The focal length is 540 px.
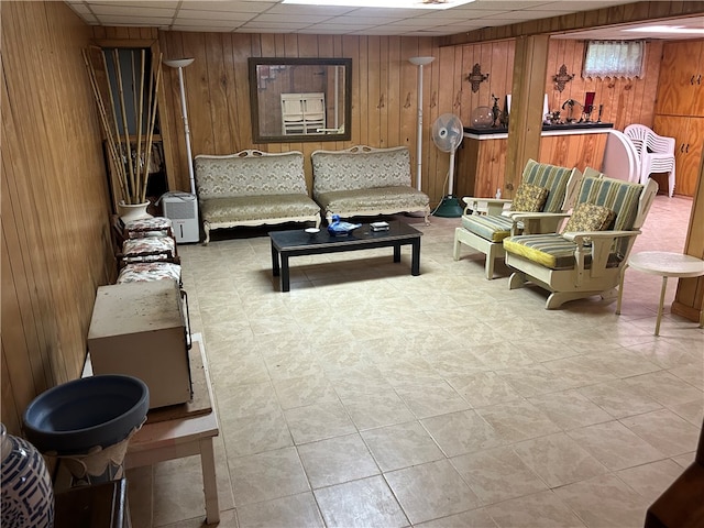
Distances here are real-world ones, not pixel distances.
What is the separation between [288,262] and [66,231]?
217 cm

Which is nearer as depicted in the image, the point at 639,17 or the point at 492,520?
the point at 492,520

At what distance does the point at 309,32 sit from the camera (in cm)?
566

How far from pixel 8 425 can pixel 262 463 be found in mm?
1119

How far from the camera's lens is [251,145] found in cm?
609

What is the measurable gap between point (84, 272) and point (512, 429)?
94.0 inches

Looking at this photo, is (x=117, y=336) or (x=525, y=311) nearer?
(x=117, y=336)

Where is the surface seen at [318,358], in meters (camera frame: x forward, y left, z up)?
(3.22, 0.20, -0.56)

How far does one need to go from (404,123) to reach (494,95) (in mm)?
1290

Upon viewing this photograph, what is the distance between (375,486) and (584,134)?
636 centimetres

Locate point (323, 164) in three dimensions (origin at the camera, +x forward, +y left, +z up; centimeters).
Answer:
(620, 32, 114)

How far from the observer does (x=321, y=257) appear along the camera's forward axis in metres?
5.12

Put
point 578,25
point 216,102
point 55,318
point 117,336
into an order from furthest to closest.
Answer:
point 216,102
point 578,25
point 55,318
point 117,336

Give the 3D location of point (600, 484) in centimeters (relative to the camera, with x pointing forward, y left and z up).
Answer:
(217, -99, -88)

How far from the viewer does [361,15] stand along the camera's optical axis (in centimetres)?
443

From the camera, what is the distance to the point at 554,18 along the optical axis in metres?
4.59

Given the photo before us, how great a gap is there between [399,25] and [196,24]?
6.12 ft

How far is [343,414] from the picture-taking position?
2.67 metres

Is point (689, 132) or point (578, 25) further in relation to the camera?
point (689, 132)

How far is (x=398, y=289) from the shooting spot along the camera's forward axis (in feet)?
14.1

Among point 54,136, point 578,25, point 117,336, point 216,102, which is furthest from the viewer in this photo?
point 216,102

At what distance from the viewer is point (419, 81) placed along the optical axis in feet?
20.8

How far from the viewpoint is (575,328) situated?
3.59 metres
